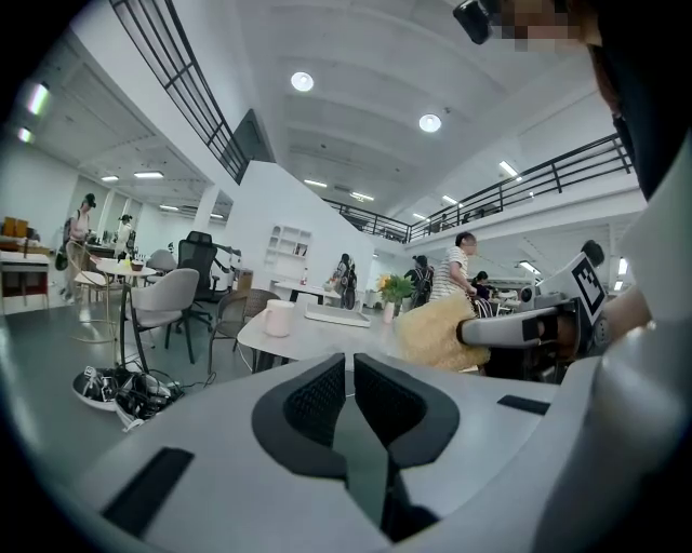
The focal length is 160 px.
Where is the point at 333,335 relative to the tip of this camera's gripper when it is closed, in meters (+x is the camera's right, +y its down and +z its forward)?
(-0.059, 0.163, 0.446)

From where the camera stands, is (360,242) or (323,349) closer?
(323,349)

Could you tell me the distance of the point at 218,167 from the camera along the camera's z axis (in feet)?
8.255

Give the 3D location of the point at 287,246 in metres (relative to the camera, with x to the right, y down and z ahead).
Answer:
(-1.446, -0.657, 3.711)

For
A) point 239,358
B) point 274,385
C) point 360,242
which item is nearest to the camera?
point 274,385

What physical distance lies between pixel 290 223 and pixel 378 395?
414.9 centimetres

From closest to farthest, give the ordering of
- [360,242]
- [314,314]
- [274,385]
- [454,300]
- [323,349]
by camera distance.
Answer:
[274,385]
[454,300]
[323,349]
[314,314]
[360,242]

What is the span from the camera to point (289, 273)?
3693mm

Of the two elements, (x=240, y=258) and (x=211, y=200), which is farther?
(x=240, y=258)

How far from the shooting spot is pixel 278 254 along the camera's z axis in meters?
3.658

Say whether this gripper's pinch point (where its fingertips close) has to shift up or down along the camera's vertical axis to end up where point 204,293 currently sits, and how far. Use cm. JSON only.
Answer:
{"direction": "down", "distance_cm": 17.1}

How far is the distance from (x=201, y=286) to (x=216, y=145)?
308.9 centimetres

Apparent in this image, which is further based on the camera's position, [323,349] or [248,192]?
[248,192]

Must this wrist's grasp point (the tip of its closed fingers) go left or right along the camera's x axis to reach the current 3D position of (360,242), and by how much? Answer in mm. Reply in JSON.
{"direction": "right", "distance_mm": 318}

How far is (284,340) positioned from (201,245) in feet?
7.236

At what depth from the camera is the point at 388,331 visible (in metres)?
0.746

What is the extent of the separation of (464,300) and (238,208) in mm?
4703

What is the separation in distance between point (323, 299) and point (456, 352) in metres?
1.753

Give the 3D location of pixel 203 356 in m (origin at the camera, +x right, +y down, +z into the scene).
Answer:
(-1.251, 0.719, 1.052)

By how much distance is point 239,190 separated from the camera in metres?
3.498

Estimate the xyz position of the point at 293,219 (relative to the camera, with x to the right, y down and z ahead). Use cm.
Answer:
(-132.9, -133.7, 376.7)

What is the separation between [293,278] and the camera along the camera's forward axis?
3.711 meters

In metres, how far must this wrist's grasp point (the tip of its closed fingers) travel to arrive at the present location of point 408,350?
0.067

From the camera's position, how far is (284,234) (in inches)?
146.12

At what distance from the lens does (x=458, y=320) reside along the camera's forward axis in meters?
0.138

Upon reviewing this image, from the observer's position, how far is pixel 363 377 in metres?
0.090

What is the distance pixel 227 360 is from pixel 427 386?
5.710ft
